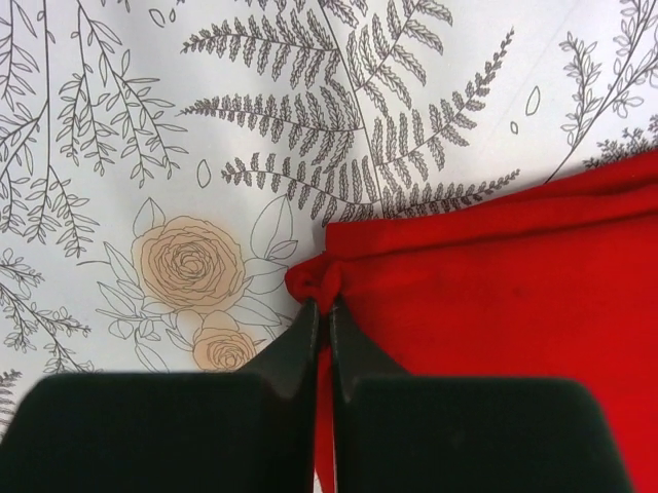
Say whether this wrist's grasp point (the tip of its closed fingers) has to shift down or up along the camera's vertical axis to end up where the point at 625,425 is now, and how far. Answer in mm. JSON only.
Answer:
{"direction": "down", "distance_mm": 57}

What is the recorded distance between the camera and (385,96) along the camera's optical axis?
12.5 cm

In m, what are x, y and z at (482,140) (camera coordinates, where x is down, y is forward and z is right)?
(-0.036, 0.132, 0.050)

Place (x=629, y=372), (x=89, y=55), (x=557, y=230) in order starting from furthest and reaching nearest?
(x=629, y=372) > (x=557, y=230) > (x=89, y=55)

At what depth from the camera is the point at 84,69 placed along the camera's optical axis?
0.119 meters

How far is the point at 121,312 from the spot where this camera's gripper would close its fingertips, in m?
0.079

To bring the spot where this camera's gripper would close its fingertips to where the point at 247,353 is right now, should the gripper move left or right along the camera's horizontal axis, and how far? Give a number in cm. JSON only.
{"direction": "left", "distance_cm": 3.2}

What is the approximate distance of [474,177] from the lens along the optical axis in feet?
0.450

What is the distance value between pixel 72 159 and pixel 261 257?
0.069 m

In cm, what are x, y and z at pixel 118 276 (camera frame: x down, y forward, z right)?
(1.0, 14.9, -7.8)

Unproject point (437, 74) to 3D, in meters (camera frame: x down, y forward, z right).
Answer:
(-0.054, 0.123, 0.033)

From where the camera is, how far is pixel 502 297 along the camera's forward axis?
14.6cm

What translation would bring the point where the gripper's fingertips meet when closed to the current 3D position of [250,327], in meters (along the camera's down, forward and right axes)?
(0.011, 0.011, -0.030)

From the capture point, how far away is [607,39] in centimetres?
12.0

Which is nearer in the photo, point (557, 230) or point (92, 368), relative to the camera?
point (557, 230)

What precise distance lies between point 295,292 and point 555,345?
4.02 inches

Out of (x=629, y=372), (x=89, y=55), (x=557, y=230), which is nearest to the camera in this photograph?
(x=89, y=55)

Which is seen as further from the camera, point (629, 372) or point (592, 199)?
point (629, 372)

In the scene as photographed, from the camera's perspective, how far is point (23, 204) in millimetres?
136

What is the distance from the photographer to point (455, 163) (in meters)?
0.135

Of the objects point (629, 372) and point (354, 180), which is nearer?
point (354, 180)

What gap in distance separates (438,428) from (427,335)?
0.125 m

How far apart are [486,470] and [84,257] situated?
15.4cm

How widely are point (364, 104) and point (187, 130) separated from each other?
5.7 cm

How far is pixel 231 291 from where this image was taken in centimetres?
15.3

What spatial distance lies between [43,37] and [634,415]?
25.6 cm

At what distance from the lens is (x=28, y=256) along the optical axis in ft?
0.472
